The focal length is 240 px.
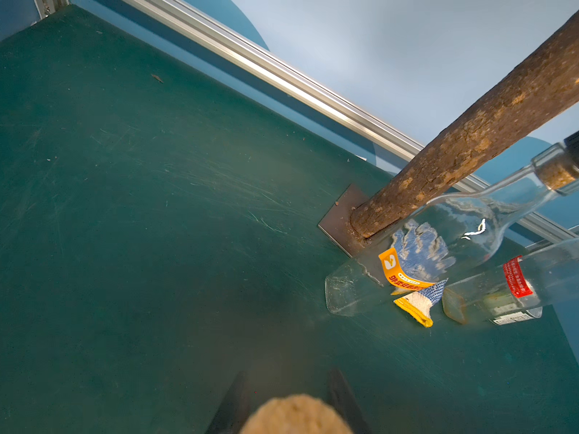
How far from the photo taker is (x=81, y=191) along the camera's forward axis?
273mm

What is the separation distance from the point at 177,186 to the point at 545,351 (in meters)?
0.731

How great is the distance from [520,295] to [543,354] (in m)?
0.281

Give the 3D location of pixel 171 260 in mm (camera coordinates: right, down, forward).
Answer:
(-135, 48, 273)

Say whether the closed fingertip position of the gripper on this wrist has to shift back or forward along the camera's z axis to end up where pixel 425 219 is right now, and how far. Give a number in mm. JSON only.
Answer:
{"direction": "forward", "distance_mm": 116}

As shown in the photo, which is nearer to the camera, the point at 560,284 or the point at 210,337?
the point at 210,337

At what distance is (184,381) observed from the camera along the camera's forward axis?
222mm

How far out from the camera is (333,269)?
357 millimetres

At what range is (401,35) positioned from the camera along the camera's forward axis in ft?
1.338

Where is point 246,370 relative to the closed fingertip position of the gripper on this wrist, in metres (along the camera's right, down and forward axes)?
(-0.045, 0.095, 0.156)

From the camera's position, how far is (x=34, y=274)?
21.9 centimetres

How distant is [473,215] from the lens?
185 millimetres

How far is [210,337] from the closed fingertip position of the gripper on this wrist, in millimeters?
189

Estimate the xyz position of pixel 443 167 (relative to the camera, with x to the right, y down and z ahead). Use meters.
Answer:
(0.172, -0.051, 0.279)

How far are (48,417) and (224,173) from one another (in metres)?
0.295

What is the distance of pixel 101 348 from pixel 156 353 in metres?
0.046

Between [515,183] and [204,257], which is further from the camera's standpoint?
[204,257]

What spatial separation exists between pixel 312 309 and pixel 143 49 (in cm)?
48.1

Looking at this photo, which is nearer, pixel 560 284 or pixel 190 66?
pixel 560 284

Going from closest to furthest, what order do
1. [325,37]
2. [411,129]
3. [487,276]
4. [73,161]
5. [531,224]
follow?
[73,161] < [487,276] < [325,37] < [411,129] < [531,224]

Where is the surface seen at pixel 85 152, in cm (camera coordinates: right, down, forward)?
(-24.7, -7.2, 29.7)

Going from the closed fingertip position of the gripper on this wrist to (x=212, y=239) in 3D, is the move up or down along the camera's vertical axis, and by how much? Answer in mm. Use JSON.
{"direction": "up", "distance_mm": 30}

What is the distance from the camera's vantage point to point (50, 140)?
0.288 metres

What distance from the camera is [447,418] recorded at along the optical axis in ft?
1.021

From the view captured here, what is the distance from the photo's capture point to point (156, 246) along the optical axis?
0.901 feet

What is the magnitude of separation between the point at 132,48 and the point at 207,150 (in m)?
0.220

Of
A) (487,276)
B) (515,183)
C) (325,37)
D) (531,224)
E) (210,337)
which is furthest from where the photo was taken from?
(531,224)
